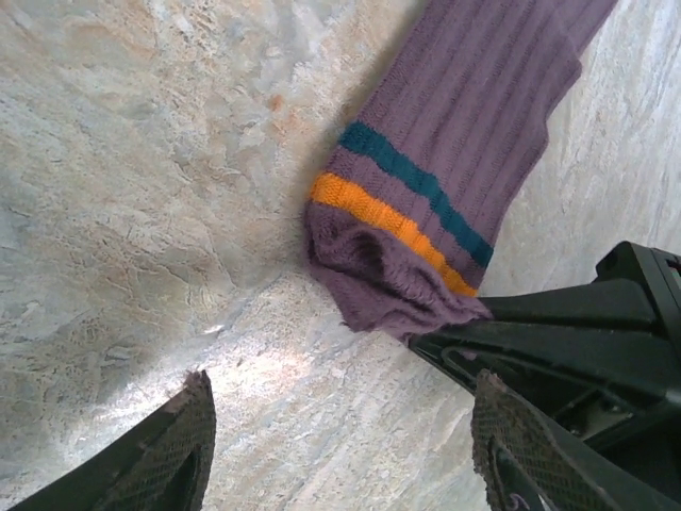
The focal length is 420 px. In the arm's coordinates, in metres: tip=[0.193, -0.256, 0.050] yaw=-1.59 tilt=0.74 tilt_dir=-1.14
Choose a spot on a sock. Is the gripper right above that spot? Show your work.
Sock: pixel (415, 191)
Spot straight below the gripper: (255, 346)
Error right in the image ≈ 0.061 m
Error up in the image ≈ 0.046 m
Image right, in the arm's axes = (cos(yaw), sin(yaw)) = (cos(-1.59), sin(-1.59)) = (-0.019, -1.000)
Image up, in the arm's axes = (-sin(yaw), cos(yaw)) = (1.000, -0.019)
Move = error right × image right + error up × image up = 0.061 × (-0.019, -1.000) + 0.046 × (1.000, -0.019) = (0.045, -0.062) m
New position = tip + move = (0.193, -0.256) + (0.045, -0.062) = (0.238, -0.318) m
Length of the move = √(0.045² + (-0.062)²) = 0.077 m
Lined up (within 0.02 m)? 0.077 ≥ 0.02, so no
